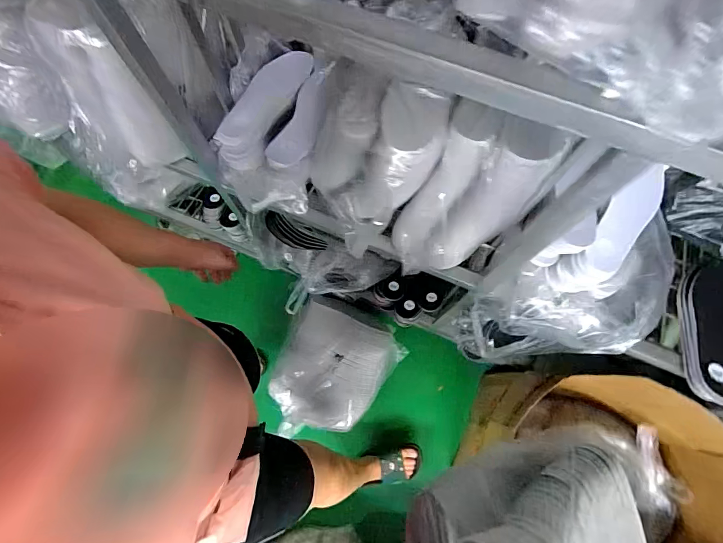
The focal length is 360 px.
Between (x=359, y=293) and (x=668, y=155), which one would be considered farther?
(x=359, y=293)

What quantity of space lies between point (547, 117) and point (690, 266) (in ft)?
1.932

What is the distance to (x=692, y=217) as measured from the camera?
2.082ft

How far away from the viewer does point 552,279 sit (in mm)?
543

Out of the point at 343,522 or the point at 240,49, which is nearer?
the point at 240,49

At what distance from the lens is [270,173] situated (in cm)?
61.3

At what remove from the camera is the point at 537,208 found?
0.486m

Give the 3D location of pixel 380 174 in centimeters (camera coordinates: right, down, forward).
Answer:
(2.4, -12.1, 45.5)

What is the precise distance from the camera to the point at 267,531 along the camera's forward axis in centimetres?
57.6

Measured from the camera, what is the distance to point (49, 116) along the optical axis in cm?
67.2

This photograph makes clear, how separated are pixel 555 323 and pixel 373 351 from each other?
495 mm

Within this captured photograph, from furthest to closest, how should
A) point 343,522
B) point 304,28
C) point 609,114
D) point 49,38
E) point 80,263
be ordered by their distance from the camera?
1. point 343,522
2. point 49,38
3. point 304,28
4. point 609,114
5. point 80,263

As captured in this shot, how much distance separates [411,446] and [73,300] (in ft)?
3.416

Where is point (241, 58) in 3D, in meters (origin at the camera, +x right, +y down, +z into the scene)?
(-0.198, -0.350, 0.600)

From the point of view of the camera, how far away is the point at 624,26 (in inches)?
8.33

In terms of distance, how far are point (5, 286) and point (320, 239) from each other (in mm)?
703

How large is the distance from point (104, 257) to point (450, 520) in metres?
0.362

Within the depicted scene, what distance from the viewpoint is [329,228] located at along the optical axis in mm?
657

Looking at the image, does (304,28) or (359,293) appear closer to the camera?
(304,28)

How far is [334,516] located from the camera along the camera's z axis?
1.081 m

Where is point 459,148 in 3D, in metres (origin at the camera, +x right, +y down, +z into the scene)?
(0.120, -0.150, 0.444)

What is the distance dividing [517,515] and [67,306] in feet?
1.303

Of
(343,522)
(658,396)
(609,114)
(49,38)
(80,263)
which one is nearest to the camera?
(80,263)
